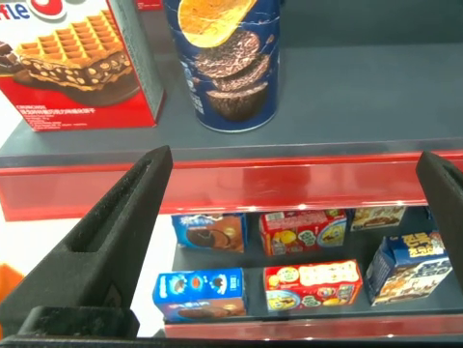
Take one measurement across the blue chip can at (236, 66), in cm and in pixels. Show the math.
Physical size ~ 6.3 cm
Endpoints: (182, 66), (278, 66)
Size in pixels = 278 - 182 = 96 px
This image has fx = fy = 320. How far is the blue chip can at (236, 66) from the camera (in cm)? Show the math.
Depth = focal length * physical size / size in pixels = 320 * 6.3 / 96 = 21.0 cm
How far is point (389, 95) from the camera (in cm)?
26.2
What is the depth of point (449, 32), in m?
0.320
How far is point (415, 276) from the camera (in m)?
0.457
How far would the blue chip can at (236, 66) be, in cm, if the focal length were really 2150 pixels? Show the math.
Depth = focal length * physical size / size in pixels = 2150 * 6.3 / 96 = 141.1 cm
